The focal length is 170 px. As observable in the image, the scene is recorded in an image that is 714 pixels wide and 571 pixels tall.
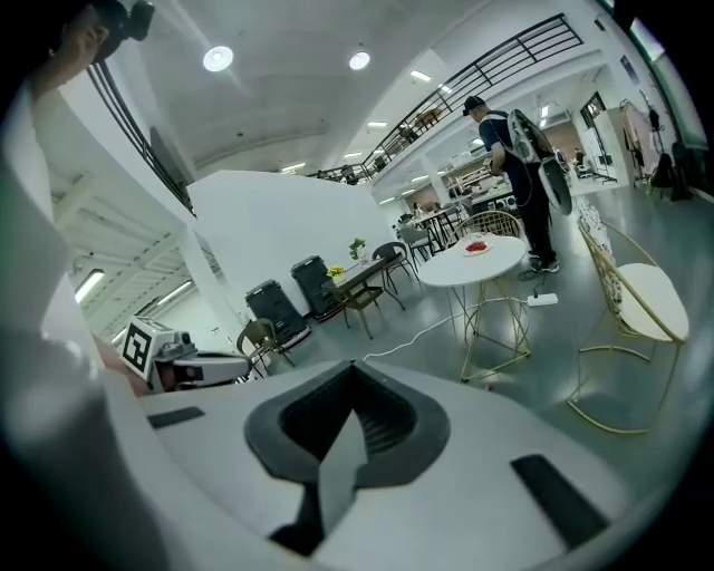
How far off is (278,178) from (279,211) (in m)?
0.80

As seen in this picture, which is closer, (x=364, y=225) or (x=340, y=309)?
(x=340, y=309)

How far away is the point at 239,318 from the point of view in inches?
82.67

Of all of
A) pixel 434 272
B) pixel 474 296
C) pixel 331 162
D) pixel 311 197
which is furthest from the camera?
pixel 331 162

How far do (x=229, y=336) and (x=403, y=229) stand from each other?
3.01m

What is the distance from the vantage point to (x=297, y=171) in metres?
7.26

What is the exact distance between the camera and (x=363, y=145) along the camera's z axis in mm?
7093

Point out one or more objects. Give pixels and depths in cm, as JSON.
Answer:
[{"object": "table", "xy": [482, 260], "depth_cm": 58.6}]

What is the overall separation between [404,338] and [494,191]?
2.08 metres

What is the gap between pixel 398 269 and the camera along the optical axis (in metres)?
3.53

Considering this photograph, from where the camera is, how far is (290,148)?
5.87 metres

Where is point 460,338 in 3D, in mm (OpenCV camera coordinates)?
(759, 416, 1094)

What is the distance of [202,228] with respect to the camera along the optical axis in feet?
7.92

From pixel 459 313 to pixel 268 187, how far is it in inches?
155.25

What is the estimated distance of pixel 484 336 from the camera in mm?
980

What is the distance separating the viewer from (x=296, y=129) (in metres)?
4.94

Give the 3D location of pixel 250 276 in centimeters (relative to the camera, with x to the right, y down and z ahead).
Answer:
(-196.6, -11.0, 282.0)

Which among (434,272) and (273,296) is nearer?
(434,272)
